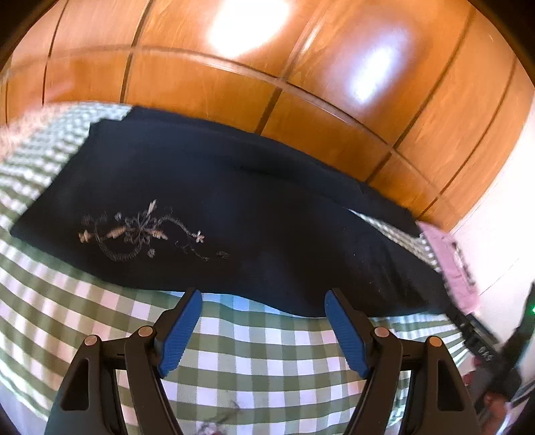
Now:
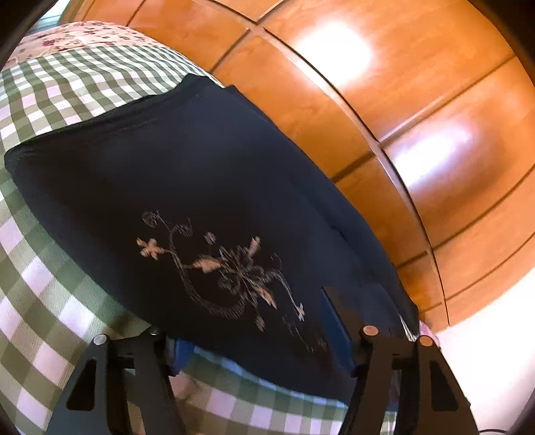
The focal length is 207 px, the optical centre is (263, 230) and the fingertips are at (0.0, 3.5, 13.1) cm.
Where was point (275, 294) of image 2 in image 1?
[165, 230]
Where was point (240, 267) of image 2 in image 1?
[140, 224]
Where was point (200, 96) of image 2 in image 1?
[103, 134]
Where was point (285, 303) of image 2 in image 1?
[176, 234]
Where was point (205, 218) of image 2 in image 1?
[116, 206]
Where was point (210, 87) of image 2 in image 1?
[107, 125]
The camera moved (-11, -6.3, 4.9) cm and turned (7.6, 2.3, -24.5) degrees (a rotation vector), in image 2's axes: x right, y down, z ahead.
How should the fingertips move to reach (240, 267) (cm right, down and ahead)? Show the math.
Match in image 1: (140, 224)
Lens distortion: too large to triangulate
Depth ≈ 15.4 cm
Right of the camera = (x - centre x) × depth / focal length = (240 - 263) × 15.4 / 207 = -1.7 cm
Down from the camera = (y - centre y) × depth / focal length = (267 - 230) × 15.4 / 207 = 2.8 cm
From the fingertips = (right, down, depth) - fingertips = (-1.7, 2.8, 15.4) - (0.0, 3.5, 13.1) = (-1.7, -0.7, 2.3) cm
Would closing now pinch that exact spot? no
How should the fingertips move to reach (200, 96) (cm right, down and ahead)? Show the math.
Match in image 1: (103, 134)
Lens distortion: too large to triangulate
Depth ≈ 21.7 cm
Right of the camera ≈ -8.2 cm
Down from the camera ≈ -17.3 cm
From the fingertips = (right, down, depth) - fingertips = (-8.2, -17.3, 21.7) - (0.0, 3.5, 13.1) = (-8.2, -20.8, 8.6) cm
Would closing now pinch that exact spot? no
